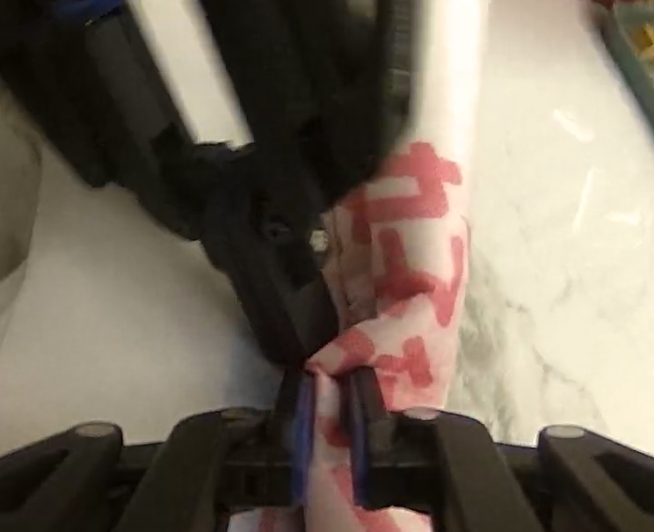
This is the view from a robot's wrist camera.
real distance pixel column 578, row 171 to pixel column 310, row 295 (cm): 24.3
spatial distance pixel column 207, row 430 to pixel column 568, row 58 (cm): 38.4
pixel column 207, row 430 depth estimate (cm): 9.2
